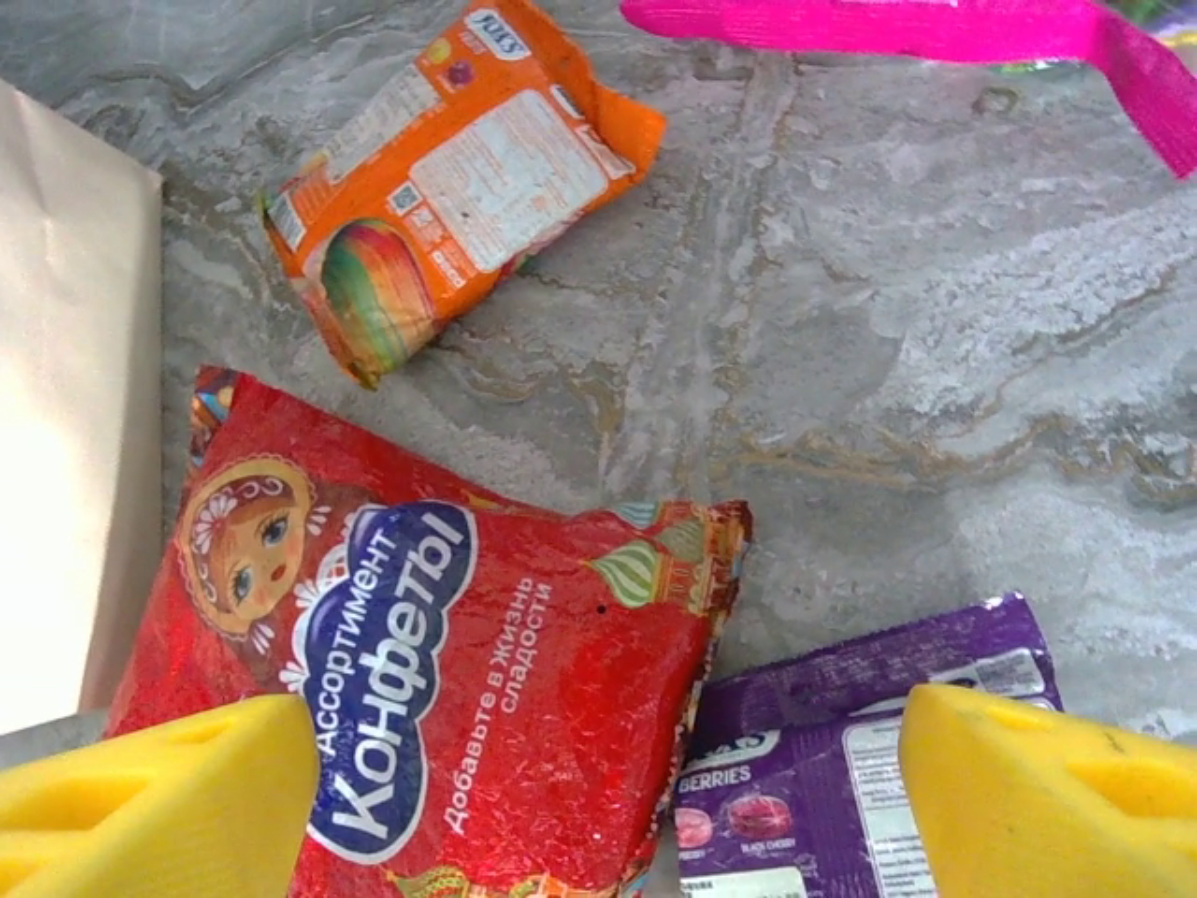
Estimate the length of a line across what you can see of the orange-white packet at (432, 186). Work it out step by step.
Actual span ≈ 15.5 cm
Opposite edges: (297, 293), (590, 63)
Apparent span = √((590 − 297)² + (293 − 63)²) = 372 px
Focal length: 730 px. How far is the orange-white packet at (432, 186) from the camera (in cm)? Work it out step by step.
Distance = focal length × actual span / apparent span = 730 × 15.5 / 372 = 30.4 cm
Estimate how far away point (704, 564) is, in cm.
22.5
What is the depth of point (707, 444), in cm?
27.1
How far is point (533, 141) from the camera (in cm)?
28.9
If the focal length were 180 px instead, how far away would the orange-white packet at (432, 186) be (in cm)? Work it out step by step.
Distance = focal length × actual span / apparent span = 180 × 15.5 / 372 = 7.5 cm
